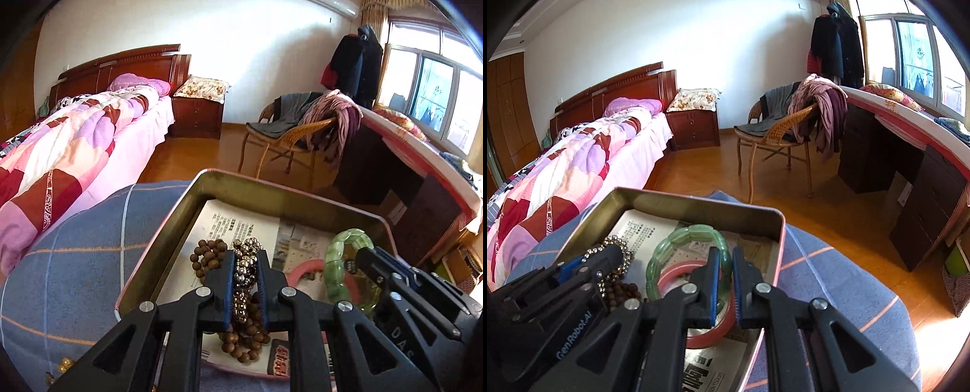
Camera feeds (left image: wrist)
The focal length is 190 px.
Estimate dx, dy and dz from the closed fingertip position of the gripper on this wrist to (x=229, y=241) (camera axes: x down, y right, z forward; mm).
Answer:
(-4, -13, 41)

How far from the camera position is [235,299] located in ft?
0.353

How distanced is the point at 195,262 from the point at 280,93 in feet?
7.882

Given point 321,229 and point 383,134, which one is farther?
point 383,134

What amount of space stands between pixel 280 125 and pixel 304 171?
0.608 meters

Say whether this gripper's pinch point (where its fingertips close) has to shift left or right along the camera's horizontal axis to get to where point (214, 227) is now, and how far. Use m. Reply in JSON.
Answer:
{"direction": "left", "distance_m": 0.028}

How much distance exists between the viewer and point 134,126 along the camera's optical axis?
0.837m

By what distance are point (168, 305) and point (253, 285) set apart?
0.061m

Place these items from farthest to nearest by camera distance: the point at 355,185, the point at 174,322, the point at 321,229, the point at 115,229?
the point at 355,185
the point at 321,229
the point at 115,229
the point at 174,322

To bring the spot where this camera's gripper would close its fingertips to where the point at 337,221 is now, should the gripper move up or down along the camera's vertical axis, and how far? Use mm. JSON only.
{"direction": "up", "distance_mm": 20}

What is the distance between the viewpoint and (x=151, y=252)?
10.9 centimetres

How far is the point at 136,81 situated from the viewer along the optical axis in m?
1.220

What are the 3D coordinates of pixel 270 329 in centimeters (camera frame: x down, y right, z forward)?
(4.7, 1.1, 6.1)

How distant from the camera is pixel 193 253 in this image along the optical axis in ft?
0.463

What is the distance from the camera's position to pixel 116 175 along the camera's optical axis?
65.6 centimetres

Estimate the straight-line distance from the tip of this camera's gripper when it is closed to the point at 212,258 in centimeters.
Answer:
2.3

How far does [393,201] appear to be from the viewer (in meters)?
1.260

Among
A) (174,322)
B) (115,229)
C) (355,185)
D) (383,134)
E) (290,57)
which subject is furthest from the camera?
(290,57)

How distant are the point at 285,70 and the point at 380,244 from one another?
93.22 inches

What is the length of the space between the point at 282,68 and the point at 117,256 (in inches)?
95.20

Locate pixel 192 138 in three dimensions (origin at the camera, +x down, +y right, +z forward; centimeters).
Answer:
(-74.4, -54.1, 182.8)

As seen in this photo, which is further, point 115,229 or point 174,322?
point 115,229

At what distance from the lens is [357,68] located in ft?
3.898

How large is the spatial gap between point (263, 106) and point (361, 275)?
2339mm

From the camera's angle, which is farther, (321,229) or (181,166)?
(181,166)

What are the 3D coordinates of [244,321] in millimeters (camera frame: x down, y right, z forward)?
(69, 1, 99)

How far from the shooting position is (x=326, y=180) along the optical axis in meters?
1.547
